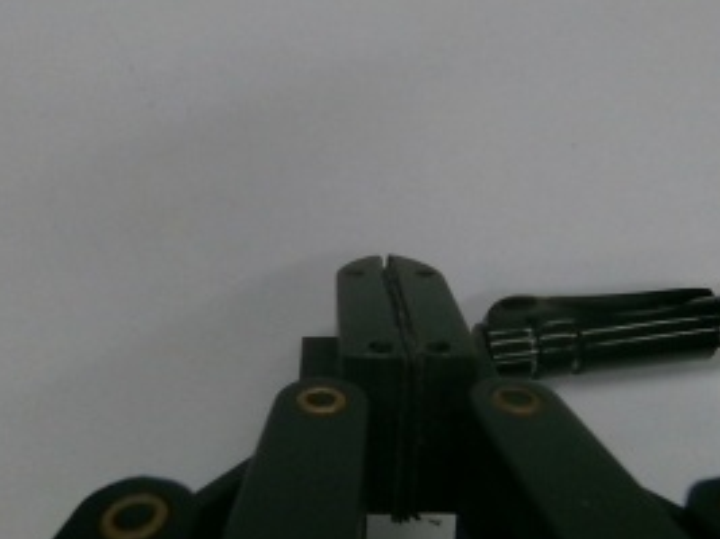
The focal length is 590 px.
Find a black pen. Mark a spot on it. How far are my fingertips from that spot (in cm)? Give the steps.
Where the fingertips would meet: pixel (374, 311), depth ≈ 11.4 cm
Black pen: pixel (556, 335), depth ≈ 10.7 cm
Forward = object depth - fingertip depth = 10.7 - 11.4 = -0.7 cm
Right of the fingertips ≈ 3.3 cm
Down from the fingertips ≈ 0.4 cm
Straight-line distance = sqrt(forward^2 + right^2 + down^2) = sqrt((-0.7)^2 + 3.3^2 + 0.4^2) = 3.4 cm
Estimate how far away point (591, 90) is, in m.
0.14
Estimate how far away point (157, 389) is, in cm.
11.3
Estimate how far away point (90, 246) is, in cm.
12.5
